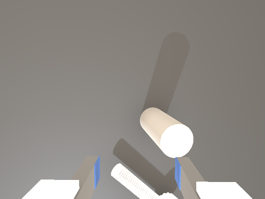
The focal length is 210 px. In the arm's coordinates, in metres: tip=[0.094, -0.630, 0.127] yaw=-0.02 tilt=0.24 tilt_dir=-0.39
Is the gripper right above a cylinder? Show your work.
Cylinder: pixel (166, 132)
Spot straight below the gripper: (113, 116)
Error right in the picture: about 0.045 m
Error up in the picture: about 0.003 m
Picture right, in the arm's axes = (cos(yaw), sin(yaw)) = (cos(-0.02), sin(-0.02)) = (1.000, -0.020)
Picture up, in the arm's axes = (-sin(yaw), cos(yaw)) = (0.020, 1.000)
Move = error right * picture right + error up * picture up = 0.045 * (1.000, -0.020) + 0.003 * (0.020, 1.000) = (0.045, 0.002) m
Goal = tip + move = (0.094, -0.630) + (0.045, 0.002) = (0.139, -0.628) m
Length of the move = sqrt(0.045^2 + 0.002^2) = 0.045 m
Lined up (within 0.02 m)? 0.045 >= 0.02, so no
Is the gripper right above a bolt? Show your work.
Bolt: pixel (136, 184)
Spot straight below the gripper: (113, 116)
Error right in the picture: about 0.027 m
Error up in the picture: about -0.087 m
Picture right, in the arm's axes = (cos(yaw), sin(yaw)) = (cos(-0.02), sin(-0.02)) = (1.000, -0.020)
Picture up, in the arm's axes = (-sin(yaw), cos(yaw)) = (0.020, 1.000)
Move = error right * picture right + error up * picture up = 0.027 * (1.000, -0.020) + (-0.087) * (0.020, 1.000) = (0.025, -0.088) m
Goal = tip + move = (0.094, -0.630) + (0.025, -0.088) = (0.119, -0.718) m
Length of the move = sqrt(0.025^2 + (-0.088)^2) = 0.091 m
Lined up (within 0.02 m)? 0.091 >= 0.02, so no
